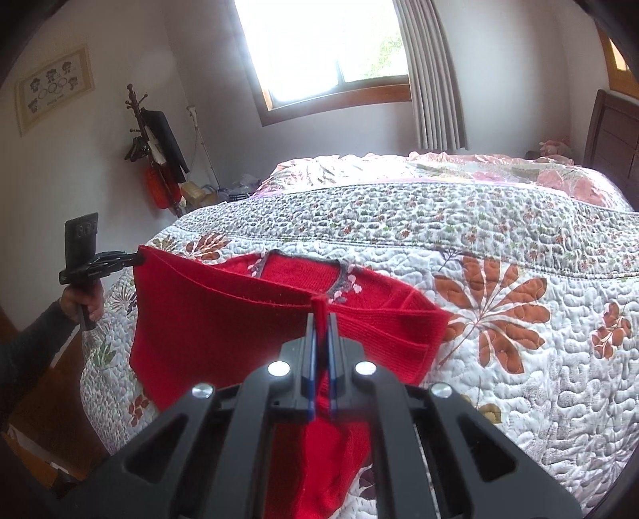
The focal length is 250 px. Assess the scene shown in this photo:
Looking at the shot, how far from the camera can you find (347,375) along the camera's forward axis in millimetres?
80

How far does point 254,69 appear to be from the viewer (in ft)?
5.505

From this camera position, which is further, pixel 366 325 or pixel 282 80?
pixel 282 80

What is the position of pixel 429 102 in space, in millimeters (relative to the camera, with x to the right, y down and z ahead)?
(726, -1070, 1269)

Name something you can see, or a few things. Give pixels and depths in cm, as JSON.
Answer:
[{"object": "coat stand", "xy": [150, 140], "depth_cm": 156.0}]

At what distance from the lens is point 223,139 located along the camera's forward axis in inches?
91.47

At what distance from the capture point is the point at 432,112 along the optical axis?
131.3cm

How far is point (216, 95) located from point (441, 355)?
9.194 feet

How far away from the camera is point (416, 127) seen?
144.8 centimetres

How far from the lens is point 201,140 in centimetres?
233.6

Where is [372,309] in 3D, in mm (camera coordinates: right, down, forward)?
(61, 57, 290)

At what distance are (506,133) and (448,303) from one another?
1756 millimetres

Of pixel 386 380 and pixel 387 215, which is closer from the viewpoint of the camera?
pixel 386 380

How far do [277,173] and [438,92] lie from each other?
1230 millimetres

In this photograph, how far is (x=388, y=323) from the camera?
25.8cm

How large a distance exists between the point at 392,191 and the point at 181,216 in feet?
7.656

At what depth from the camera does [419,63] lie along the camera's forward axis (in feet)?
3.652

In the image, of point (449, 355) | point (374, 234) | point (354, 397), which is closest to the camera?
point (354, 397)
